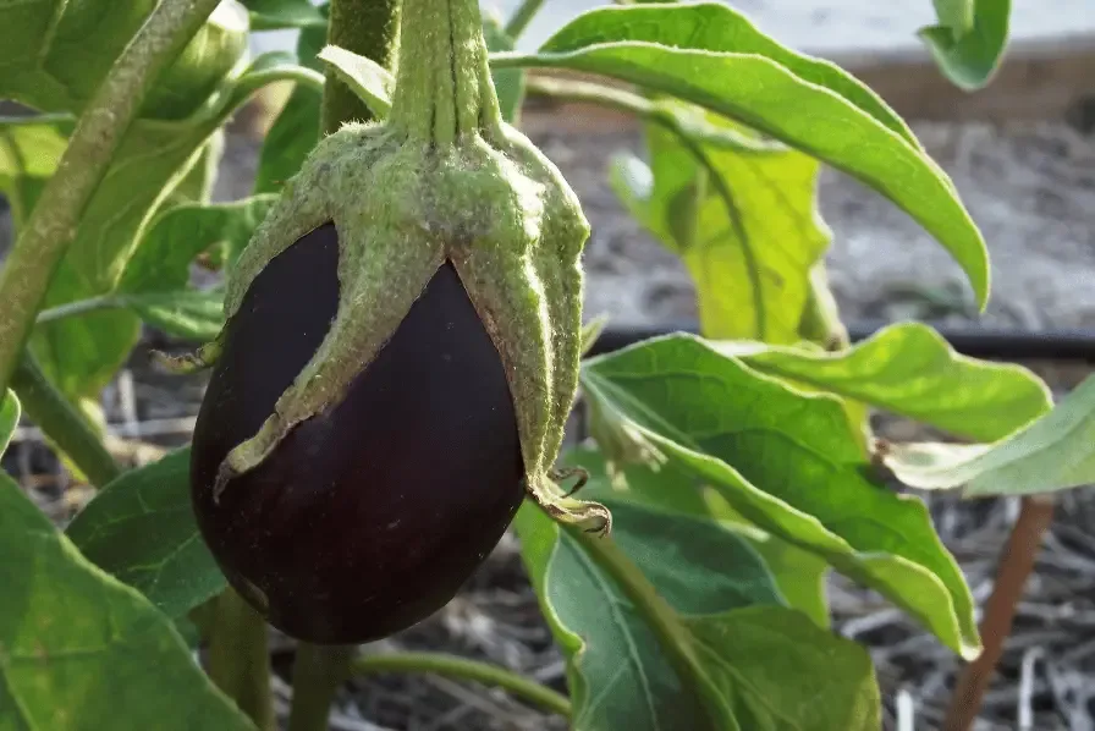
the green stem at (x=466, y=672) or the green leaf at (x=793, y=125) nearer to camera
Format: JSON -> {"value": "green leaf"}
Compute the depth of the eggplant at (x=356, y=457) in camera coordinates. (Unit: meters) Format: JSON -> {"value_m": 0.385}
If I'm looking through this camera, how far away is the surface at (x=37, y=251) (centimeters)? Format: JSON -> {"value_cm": 36.9}
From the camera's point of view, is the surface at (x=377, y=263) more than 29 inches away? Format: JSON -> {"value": false}
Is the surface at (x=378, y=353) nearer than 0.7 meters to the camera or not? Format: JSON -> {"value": true}
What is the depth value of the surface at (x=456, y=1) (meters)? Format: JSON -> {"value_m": 0.392}
